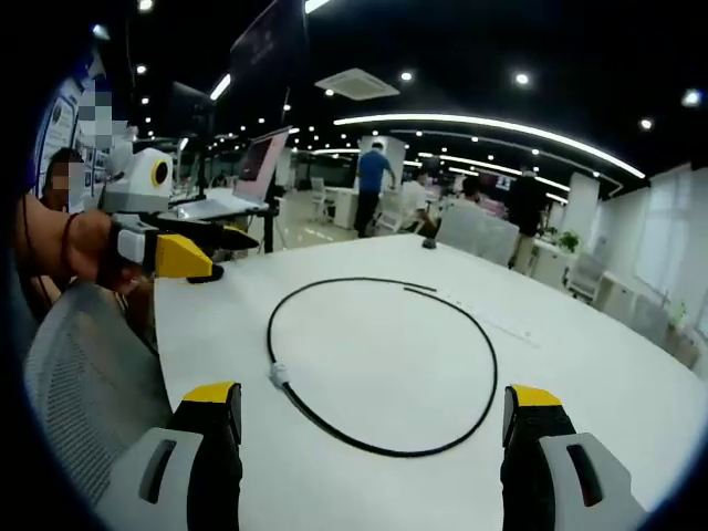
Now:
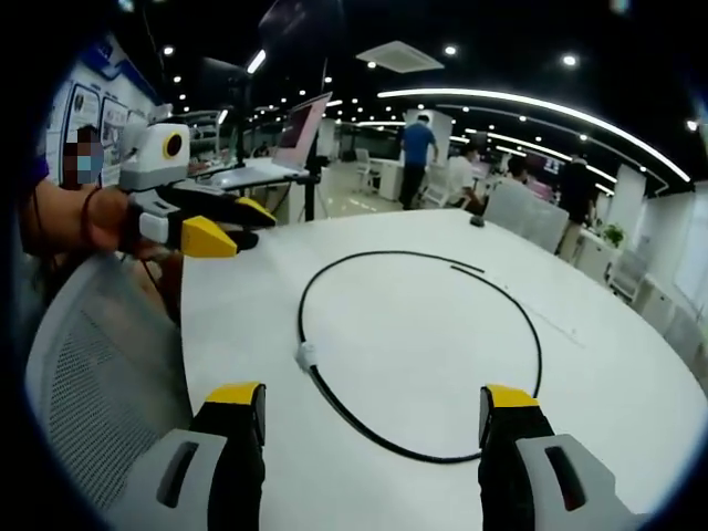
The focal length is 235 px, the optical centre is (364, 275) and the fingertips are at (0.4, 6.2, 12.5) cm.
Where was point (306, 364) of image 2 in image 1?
[279, 381]
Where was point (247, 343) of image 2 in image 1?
[222, 365]
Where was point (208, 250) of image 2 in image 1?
[183, 267]
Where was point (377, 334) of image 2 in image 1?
[341, 353]
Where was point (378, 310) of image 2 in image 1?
[341, 331]
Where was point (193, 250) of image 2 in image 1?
[166, 268]
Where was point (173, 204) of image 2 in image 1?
[152, 225]
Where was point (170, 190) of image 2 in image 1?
[154, 218]
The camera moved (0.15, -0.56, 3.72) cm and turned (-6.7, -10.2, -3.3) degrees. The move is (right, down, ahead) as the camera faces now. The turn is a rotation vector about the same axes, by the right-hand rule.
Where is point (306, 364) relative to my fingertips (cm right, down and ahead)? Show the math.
Match in image 1: (279, 381)
Lens distortion: too large to triangulate
Estimated depth ~ 24.7 cm
Right of the camera ~ -6.5 cm
Down from the camera ~ 10.1 cm
From the fingertips = (right, down, depth) - fingertips = (-6.5, 10.1, 24.7) - (0.4, 6.2, 12.5) = (-6.9, 3.9, 12.2) cm
Would the fingertips close on that exact spot? no
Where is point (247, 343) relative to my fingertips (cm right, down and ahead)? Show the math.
Match in image 1: (222, 365)
Lens distortion: too large to triangulate
Estimated depth ~ 26.9 cm
Right of the camera ~ -15.2 cm
Down from the camera ~ 8.8 cm
From the fingertips = (right, down, depth) - fingertips = (-15.2, 8.8, 26.9) - (0.4, 6.2, 12.5) = (-15.6, 2.6, 14.4) cm
Would the fingertips close on that exact spot? no
